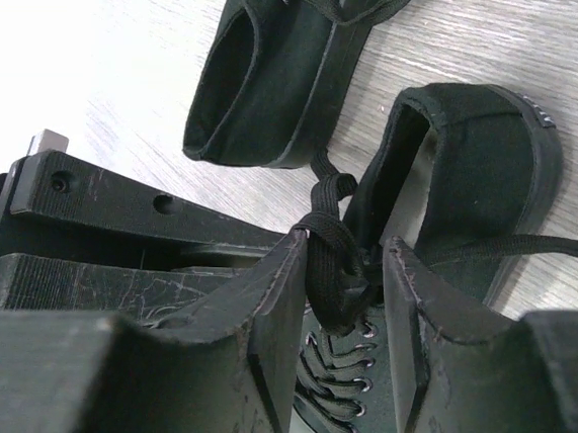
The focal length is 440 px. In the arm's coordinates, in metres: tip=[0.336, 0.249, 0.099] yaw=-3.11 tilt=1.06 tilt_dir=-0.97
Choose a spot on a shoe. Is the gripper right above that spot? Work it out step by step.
Shoe: pixel (289, 40)
Where the gripper would land: (353, 239)
Gap right in the picture ≈ -0.081 m
Gap up in the picture ≈ 0.092 m
Picture right, in the arm's axes = (cos(yaw), sin(yaw)) = (cos(-3.11), sin(-3.11)) = (-1.000, -0.032)
Picture up, in the arm's axes = (-sin(yaw), cos(yaw)) = (0.032, -1.000)
Move = gap right × picture right + gap up × picture up = -0.081 × (-1.000, -0.032) + 0.092 × (0.032, -1.000) = (0.084, -0.089) m
New position = tip + move = (0.336, 0.249) + (0.084, -0.089) = (0.420, 0.160) m
Distance to move = √(0.084² + (-0.089)²) = 0.122 m
Lined up (within 0.02 m)? 0.122 ≥ 0.02, so no
